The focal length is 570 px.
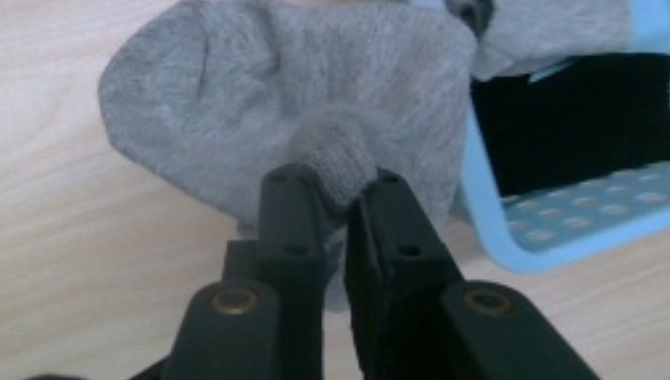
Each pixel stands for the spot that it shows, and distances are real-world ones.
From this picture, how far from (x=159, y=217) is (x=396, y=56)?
0.151 m

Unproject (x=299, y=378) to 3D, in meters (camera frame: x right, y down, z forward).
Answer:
(-0.005, 0.027, 0.083)

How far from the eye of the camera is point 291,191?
0.327 ft

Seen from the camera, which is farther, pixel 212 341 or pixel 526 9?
pixel 526 9

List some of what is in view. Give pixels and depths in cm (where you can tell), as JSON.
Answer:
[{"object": "grey sock", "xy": [296, 101]}, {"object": "light blue basket", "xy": [623, 215], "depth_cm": 21.1}, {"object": "black sock", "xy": [594, 122], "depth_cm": 27.1}]

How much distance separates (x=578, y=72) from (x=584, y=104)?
0.049 feet

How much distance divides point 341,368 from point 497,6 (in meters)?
0.173

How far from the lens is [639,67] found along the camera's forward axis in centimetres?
28.2

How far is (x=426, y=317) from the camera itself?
8.1 centimetres

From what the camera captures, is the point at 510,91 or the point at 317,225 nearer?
the point at 317,225

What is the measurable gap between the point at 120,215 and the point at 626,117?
9.11 inches

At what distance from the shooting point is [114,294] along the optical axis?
0.802 feet

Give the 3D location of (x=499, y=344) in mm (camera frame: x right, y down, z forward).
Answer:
(18, 17, 66)

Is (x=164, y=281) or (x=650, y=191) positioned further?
(x=164, y=281)

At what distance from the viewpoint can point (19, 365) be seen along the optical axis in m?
0.238

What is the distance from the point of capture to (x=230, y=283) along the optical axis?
7.5cm

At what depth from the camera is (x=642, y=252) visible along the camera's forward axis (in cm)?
30.7

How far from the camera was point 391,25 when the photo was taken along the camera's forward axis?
5.18 inches
